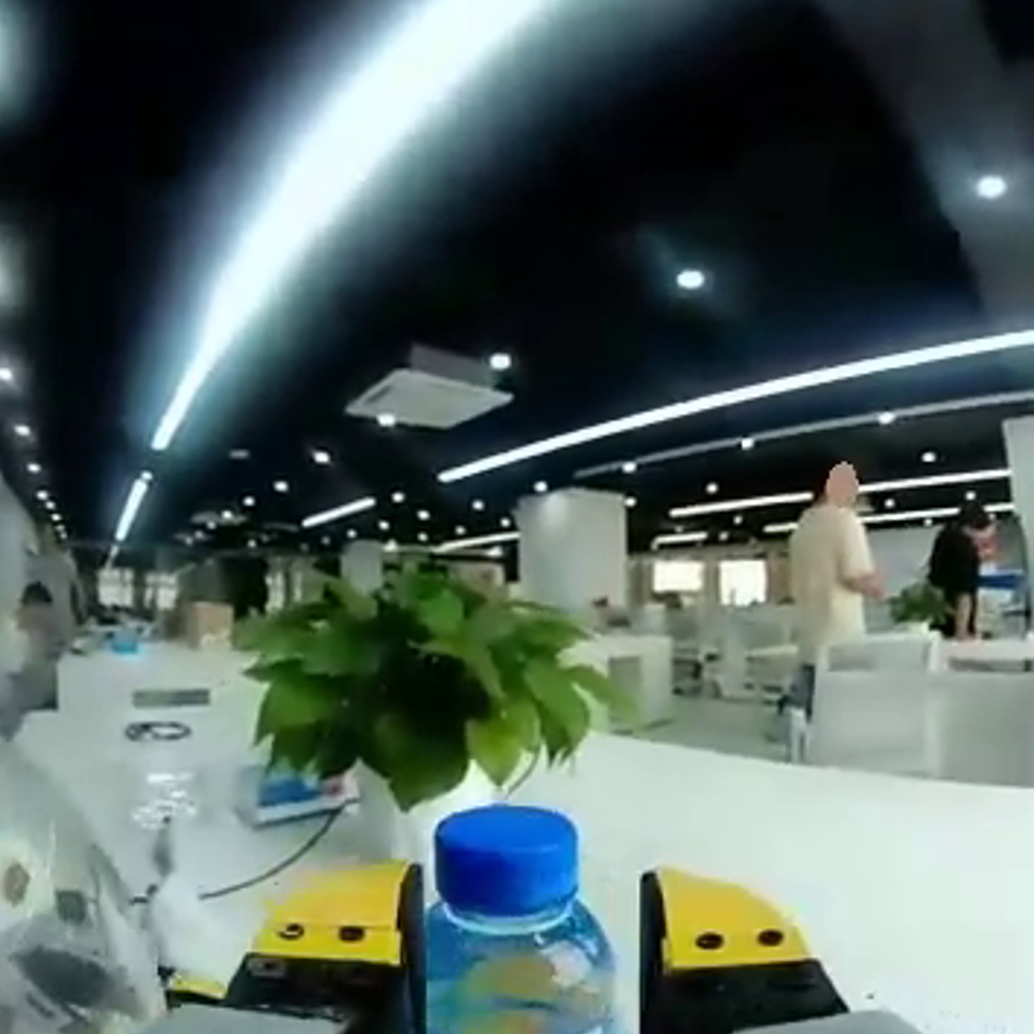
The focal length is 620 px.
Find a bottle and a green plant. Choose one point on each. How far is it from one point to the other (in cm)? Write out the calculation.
Bottle: pixel (518, 956), depth ≈ 14.1 cm
Green plant: pixel (422, 679), depth ≈ 52.7 cm
Gap in the image plane ≈ 9.4 cm
Depth gap = 52.7 − 14.1 = 38.6 cm
Distance = √(gap in the image plane² + depth gap²) = √(9.4² + 38.6²) = 39.7 cm
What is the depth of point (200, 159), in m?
1.842
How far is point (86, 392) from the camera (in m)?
3.458
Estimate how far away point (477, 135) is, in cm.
198.8
